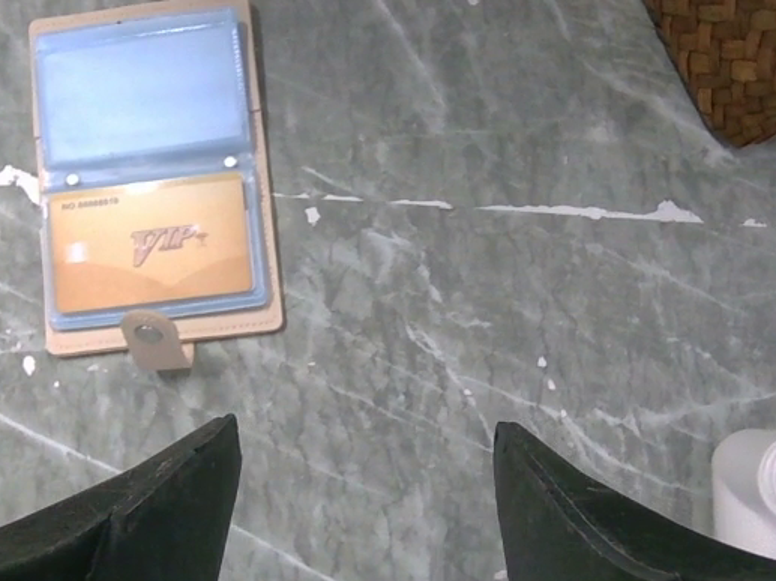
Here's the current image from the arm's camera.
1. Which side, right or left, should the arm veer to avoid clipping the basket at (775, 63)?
left
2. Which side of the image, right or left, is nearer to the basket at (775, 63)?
right
